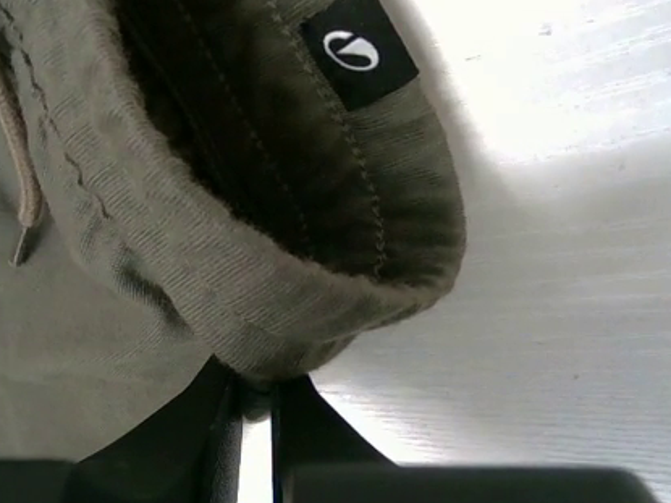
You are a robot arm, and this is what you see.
(1) distance camera the point at 44,224
Solution: 17.8 cm
(2) Checking: how far is the point at 202,458 from the point at 207,12?
Solution: 8.7 cm
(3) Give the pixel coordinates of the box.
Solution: I'd need a view that shows the box, and this one doesn't.
(4) Find a small black label. Give the pixel, then the depth in centimetres.
Solution: 359,42, 11.6 cm
